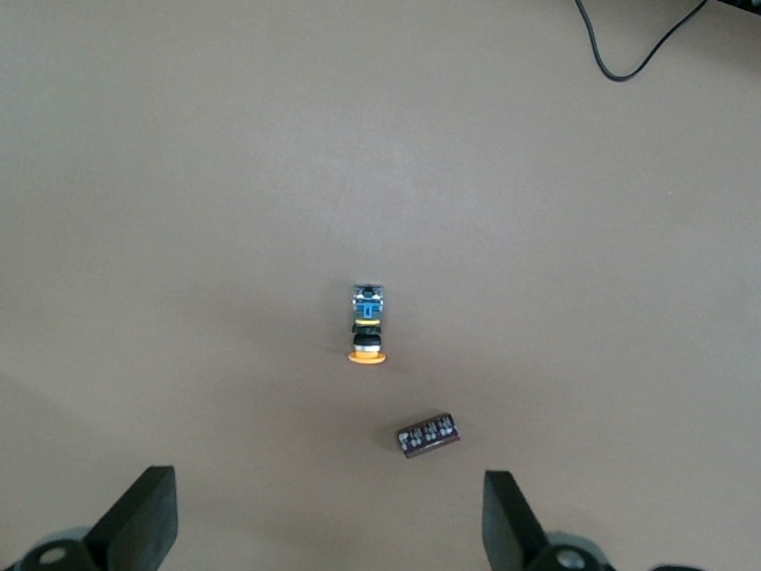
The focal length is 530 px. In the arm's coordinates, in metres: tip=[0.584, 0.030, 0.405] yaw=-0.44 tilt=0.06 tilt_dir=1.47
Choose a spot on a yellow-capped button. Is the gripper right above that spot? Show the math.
Yellow-capped button: at (366, 328)
Spot straight below the gripper: (362, 327)
Offset right in the image: about 0.004 m
Offset up in the image: about -0.001 m
Image right, in the arm's axes = (cos(yaw), sin(yaw)) = (cos(-0.44), sin(-0.44)) = (0.905, -0.426)
Image up, in the arm's axes = (-sin(yaw), cos(yaw)) = (0.426, 0.905)
Move = offset right * image right + offset up * image up = 0.004 * (0.905, -0.426) + (-0.001) * (0.426, 0.905) = (0.003, -0.003) m
Goal = tip + move = (0.584, 0.030) + (0.003, -0.003) = (0.587, 0.027) m
Length of the move = sqrt(0.003^2 + (-0.003)^2) = 0.004 m
Lined up (within 0.02 m)? 0.004 < 0.02, so yes
